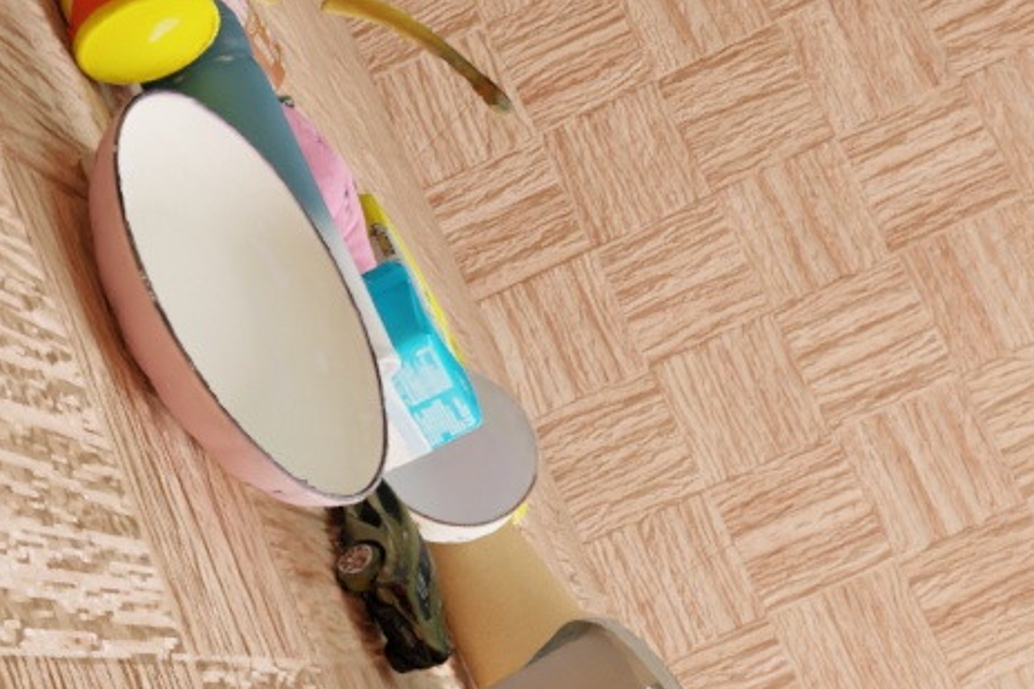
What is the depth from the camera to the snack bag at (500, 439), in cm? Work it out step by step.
Edge pixels: (394, 222), (427, 542)
Actual span parallel to the image plane ≈ 22.2 cm
Span in pixels = √((427 - 394)² + (542 - 222)²) = 322 px
Focal length ≈ 2040 px
Distance = focal length · actual span / span in pixels = 2040 · 22.2 / 322 = 140.6 cm
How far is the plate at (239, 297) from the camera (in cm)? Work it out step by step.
Edge pixels: (107, 128), (373, 489)
Actual span parallel to the image plane ≈ 18.8 cm
Span in pixels = √((373 - 107)² + (489 - 128)²) = 448 px
Distance = focal length · actual span / span in pixels = 2040 · 18.8 / 448 = 85.6 cm
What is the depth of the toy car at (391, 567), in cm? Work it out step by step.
Edge pixels: (354, 504), (434, 669)
Actual span parallel to the image plane ≈ 9.5 cm
Span in pixels = √((434 - 354)² + (669 - 504)²) = 183 px
Distance = focal length · actual span / span in pixels = 2040 · 9.5 / 183 = 105.9 cm
